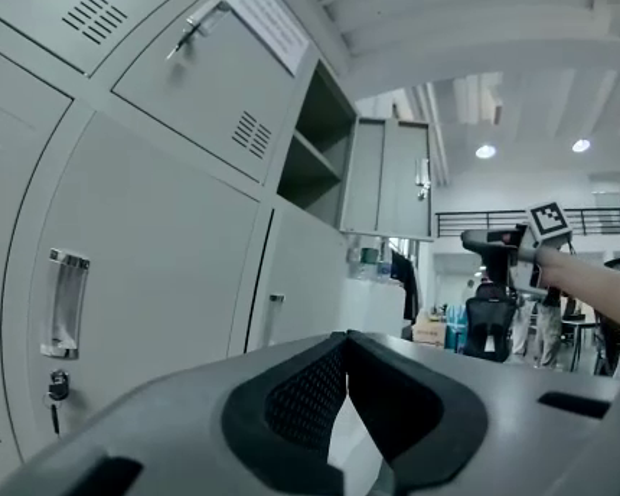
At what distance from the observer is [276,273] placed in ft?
1.30

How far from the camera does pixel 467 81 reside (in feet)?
8.78

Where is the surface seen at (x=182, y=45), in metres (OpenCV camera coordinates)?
(-0.193, -0.280, 0.215)

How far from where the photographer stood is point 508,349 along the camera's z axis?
1.53 m

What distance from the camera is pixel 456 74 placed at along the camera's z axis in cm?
95.8

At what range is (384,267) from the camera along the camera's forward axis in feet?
2.71

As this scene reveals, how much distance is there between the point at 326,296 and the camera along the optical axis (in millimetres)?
528

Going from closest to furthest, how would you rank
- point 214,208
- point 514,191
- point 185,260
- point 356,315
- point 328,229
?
point 185,260 → point 214,208 → point 328,229 → point 356,315 → point 514,191

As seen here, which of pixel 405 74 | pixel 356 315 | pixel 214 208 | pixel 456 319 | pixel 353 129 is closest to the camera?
pixel 214 208

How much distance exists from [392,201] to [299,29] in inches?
20.57

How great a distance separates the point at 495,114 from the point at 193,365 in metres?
5.62

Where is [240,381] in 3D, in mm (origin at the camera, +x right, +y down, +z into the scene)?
(-25, 47, 70)

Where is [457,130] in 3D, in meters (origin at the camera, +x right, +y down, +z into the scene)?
(3.352, -2.665, 3.867)

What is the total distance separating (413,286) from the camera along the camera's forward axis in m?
2.06

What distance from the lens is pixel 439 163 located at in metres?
5.03

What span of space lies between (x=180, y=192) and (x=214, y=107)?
13.9cm

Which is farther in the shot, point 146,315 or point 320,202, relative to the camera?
point 320,202

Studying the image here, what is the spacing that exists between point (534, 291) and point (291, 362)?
0.40 m

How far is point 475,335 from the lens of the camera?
5.616 ft

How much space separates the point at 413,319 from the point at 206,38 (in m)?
2.40

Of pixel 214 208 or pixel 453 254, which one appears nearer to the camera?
pixel 214 208

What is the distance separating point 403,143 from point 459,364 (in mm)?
699
